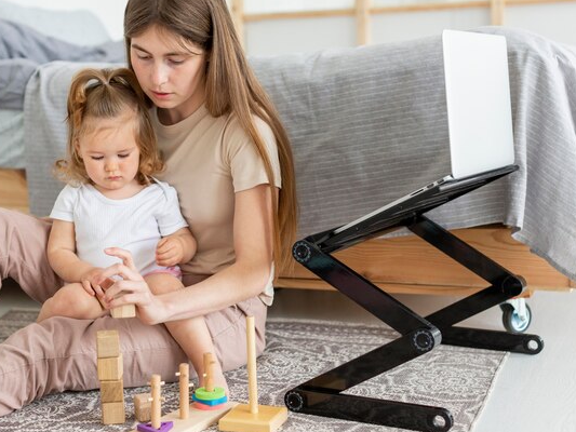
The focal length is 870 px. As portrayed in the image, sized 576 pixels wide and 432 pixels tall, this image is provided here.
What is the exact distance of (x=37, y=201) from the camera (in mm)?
2088

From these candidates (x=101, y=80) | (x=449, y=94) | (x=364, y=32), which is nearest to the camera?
(x=449, y=94)

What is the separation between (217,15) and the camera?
59.3 inches

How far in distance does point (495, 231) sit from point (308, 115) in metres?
0.46

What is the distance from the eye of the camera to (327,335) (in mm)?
1894

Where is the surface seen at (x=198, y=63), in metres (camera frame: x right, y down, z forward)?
(-0.16, -0.27, 1.52)

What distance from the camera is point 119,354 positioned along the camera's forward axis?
4.37ft

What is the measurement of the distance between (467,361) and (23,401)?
32.6 inches

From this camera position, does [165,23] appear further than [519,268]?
No

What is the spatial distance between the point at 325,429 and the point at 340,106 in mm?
734

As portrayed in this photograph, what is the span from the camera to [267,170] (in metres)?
1.50

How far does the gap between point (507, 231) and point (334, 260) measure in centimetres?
55

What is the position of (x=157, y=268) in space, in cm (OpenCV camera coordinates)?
(-24, 10, 158)

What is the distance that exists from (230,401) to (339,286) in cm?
28

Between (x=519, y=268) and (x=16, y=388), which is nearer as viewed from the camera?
(x=16, y=388)

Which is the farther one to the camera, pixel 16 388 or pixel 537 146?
pixel 537 146

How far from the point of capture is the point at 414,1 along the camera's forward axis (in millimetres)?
4979

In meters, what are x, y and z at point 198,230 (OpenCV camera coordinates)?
(-0.17, 0.03, 1.63)

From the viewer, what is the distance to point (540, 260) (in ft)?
5.74

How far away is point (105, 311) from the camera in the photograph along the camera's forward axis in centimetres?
155

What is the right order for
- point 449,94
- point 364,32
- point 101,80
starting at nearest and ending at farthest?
point 449,94 < point 101,80 < point 364,32

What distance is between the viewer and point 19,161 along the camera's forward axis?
7.24 ft

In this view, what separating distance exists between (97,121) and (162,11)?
0.23 meters
